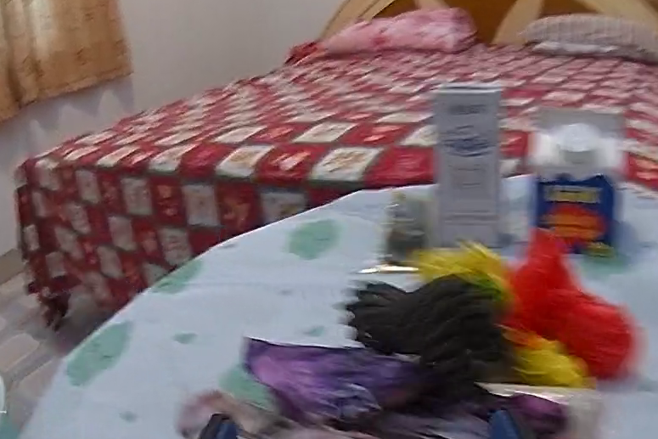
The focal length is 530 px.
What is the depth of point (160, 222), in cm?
97.7
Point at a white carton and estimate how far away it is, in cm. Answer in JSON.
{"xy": [466, 115], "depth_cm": 37.9}
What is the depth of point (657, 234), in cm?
40.4
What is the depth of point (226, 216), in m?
0.862
